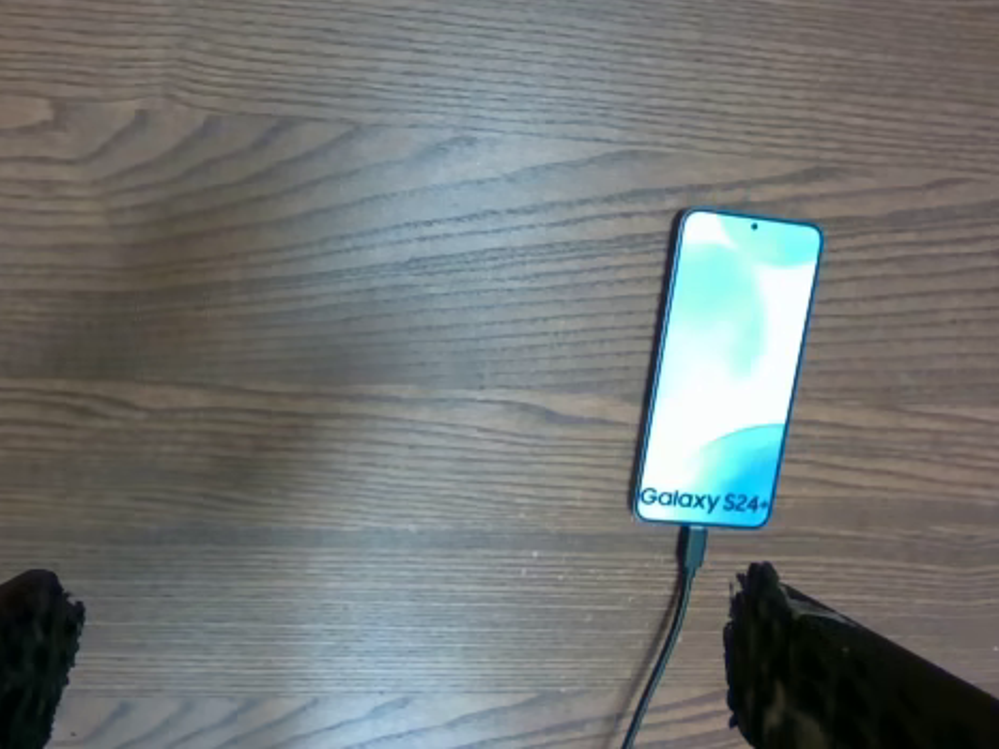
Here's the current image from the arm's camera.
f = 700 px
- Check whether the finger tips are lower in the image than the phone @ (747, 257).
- Yes.
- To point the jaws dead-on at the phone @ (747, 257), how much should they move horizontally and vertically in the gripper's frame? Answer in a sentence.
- Move the gripper 16.4 cm to the right and 2.9 cm down.
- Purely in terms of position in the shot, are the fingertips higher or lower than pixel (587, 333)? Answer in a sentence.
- The fingertips are lower in the shot.
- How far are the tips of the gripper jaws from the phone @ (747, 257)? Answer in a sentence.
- The phone @ (747, 257) is 30.5 cm away.
